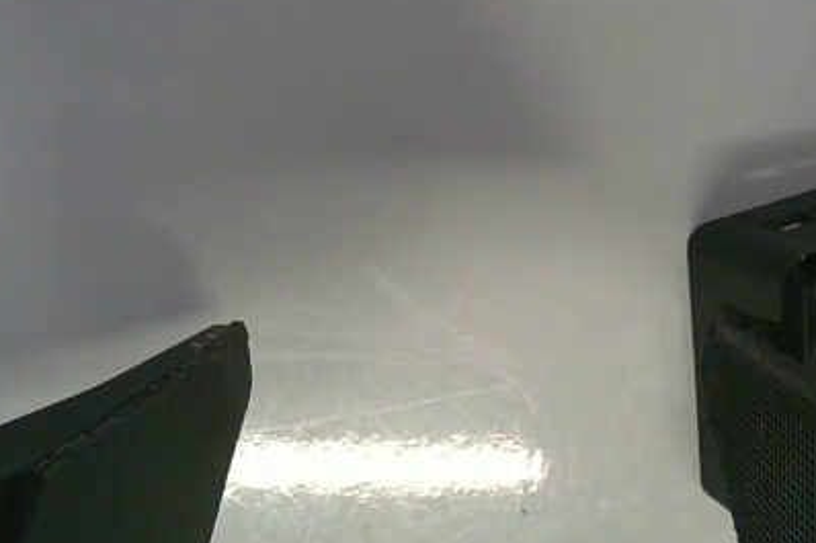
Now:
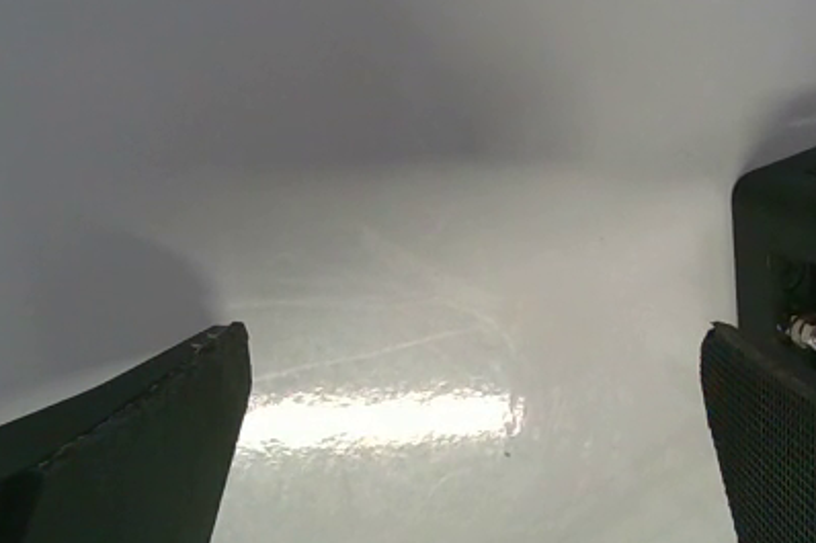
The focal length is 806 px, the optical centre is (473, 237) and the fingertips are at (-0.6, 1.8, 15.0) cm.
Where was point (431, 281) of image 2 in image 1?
[455, 340]
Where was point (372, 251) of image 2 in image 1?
[398, 309]
